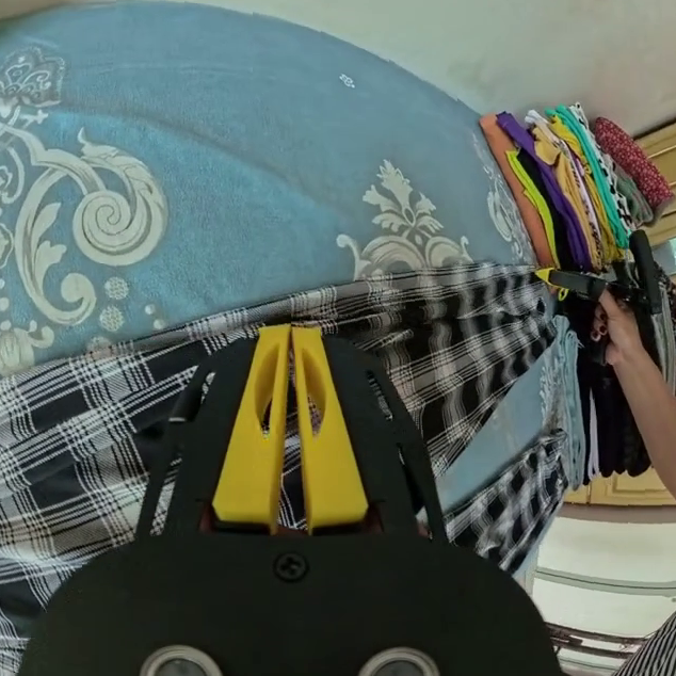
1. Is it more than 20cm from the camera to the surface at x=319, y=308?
yes
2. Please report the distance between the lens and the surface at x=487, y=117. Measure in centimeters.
I'd estimate 58.9cm.
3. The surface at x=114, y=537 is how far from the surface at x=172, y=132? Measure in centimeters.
roughly 32.2cm
